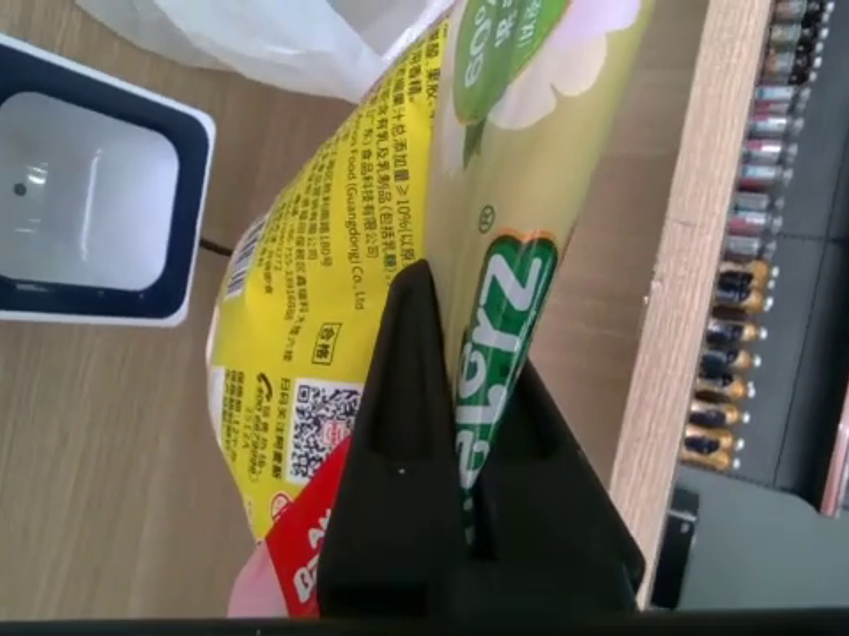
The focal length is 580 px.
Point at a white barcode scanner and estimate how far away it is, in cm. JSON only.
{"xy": [16, 170], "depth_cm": 19.0}
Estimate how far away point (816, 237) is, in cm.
196.5
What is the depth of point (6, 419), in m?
0.26
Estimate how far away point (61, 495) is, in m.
0.29
